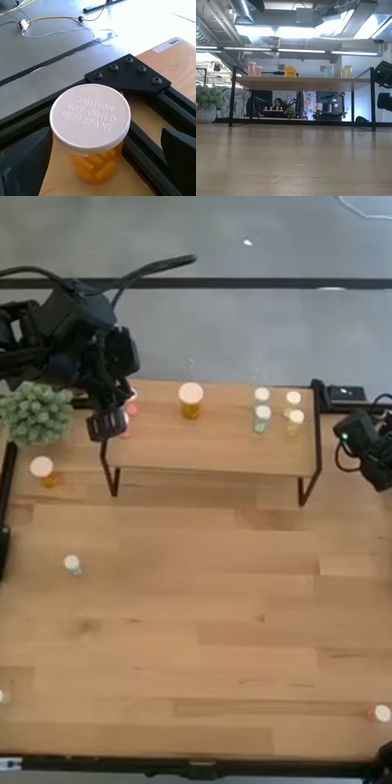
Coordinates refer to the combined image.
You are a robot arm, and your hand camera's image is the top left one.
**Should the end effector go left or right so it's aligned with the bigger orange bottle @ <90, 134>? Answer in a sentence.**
The lateral correction needed for the bigger orange bottle @ <90, 134> is to the left.

